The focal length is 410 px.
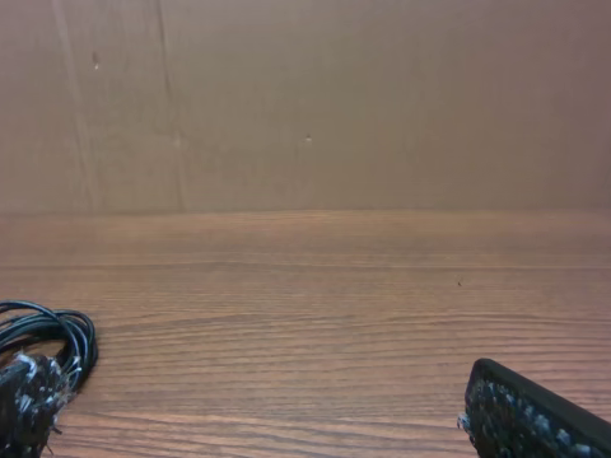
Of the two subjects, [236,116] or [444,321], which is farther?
[236,116]

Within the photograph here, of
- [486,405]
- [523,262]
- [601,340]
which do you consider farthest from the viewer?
[523,262]

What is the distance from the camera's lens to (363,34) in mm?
541

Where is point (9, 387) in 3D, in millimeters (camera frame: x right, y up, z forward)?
(-56, -30, 72)

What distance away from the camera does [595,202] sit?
64.9 cm

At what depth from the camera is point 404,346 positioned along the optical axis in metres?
0.37

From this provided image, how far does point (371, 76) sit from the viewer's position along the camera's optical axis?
0.56m

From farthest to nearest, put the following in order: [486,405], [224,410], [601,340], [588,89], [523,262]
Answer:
[588,89] > [523,262] > [601,340] > [224,410] > [486,405]

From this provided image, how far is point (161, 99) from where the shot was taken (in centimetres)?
56.5

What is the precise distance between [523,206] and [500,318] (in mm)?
304

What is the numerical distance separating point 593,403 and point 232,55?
52.5 cm

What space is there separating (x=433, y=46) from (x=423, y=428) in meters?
0.46

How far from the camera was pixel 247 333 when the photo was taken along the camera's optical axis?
1.253 feet

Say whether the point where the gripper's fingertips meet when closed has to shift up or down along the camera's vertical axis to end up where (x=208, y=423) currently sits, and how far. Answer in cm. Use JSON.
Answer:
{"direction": "down", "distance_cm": 10.7}

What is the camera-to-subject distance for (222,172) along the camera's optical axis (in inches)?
24.12

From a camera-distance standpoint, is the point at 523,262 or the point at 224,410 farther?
the point at 523,262

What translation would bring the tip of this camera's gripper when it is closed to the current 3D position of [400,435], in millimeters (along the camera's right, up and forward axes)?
(74, -108, 196)

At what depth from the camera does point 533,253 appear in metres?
0.52

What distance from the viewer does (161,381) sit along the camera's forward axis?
32.8cm

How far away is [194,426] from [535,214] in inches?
21.81

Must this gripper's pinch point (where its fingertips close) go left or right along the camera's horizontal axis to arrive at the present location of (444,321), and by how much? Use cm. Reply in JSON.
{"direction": "right", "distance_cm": 13.9}

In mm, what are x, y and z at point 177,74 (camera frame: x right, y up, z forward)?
(-177, 213, 552)

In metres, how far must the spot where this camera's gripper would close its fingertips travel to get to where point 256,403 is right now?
0.24

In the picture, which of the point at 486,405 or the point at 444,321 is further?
the point at 444,321

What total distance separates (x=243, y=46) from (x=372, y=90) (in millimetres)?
183

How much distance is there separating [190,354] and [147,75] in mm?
395

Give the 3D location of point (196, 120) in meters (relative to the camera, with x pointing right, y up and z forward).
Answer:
(-0.157, 0.156, 0.579)
